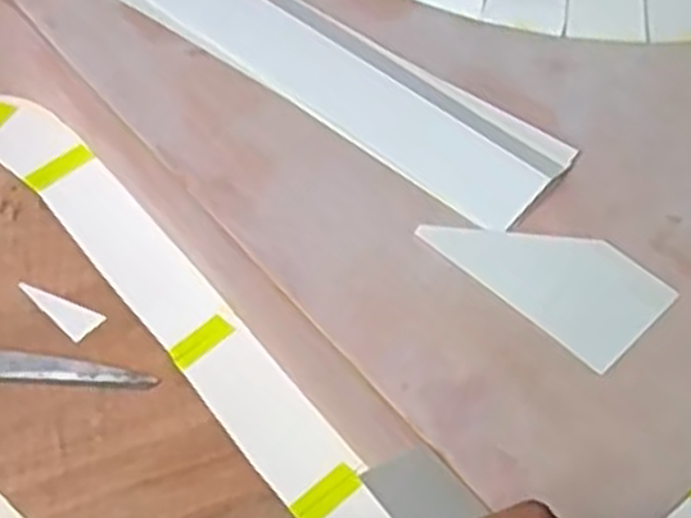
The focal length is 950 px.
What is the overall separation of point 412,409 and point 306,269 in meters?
0.093

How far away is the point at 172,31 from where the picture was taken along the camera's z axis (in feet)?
1.857

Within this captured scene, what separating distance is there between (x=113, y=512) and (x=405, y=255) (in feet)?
0.766

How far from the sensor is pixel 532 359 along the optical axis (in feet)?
1.441

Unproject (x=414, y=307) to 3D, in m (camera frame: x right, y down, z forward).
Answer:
(0.033, 0.023, 0.459)

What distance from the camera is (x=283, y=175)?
0.500 m

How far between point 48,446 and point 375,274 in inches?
9.53

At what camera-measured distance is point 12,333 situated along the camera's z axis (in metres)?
0.615

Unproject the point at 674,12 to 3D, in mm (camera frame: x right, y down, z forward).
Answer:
(189, -141, 543)

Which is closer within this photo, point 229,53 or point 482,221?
point 482,221

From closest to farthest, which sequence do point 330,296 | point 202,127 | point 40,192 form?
point 330,296 → point 202,127 → point 40,192

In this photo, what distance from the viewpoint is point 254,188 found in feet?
1.640

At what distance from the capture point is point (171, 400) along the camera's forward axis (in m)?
0.587

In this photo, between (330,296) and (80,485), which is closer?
(330,296)

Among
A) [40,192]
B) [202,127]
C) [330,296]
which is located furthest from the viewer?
[40,192]

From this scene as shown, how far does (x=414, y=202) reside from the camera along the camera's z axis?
48.4 cm

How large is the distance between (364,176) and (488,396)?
0.439ft

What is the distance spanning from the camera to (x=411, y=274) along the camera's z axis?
467 mm

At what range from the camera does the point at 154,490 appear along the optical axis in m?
0.555

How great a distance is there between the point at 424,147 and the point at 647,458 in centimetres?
19.2

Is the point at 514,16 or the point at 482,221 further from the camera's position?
the point at 514,16

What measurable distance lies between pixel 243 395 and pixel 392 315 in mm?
158

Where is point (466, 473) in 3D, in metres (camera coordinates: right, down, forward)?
(0.052, 0.092, 0.413)
